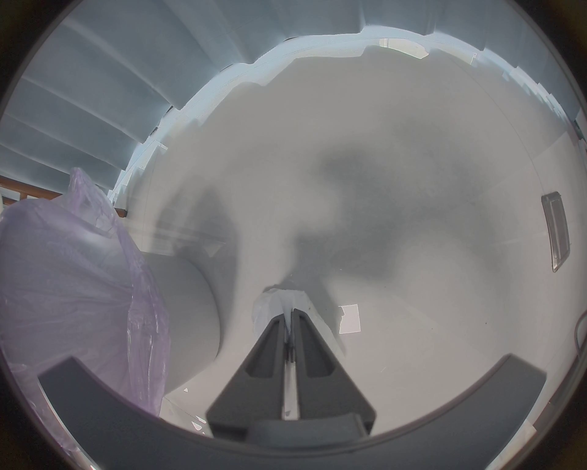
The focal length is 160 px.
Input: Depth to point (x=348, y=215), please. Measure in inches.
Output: about 6.3 in
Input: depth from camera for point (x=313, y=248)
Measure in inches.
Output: about 6.6 in
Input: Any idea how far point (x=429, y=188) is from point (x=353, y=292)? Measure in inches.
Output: about 5.5 in
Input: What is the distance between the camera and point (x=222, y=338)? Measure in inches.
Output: about 7.5 in
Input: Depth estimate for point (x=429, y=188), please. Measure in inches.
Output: about 5.2 in
